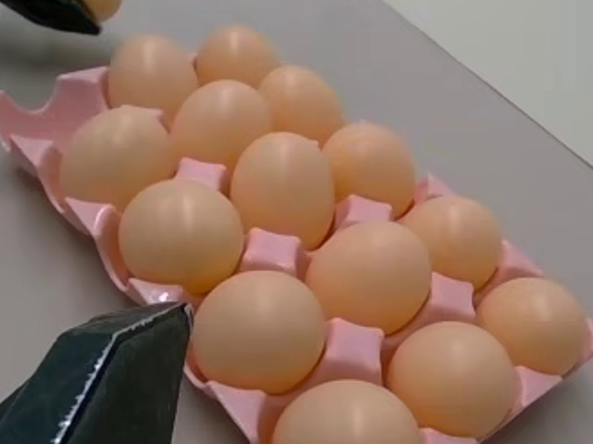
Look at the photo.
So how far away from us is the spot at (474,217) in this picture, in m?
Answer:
It's about 0.263m away.
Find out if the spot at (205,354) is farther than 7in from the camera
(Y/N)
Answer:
Y
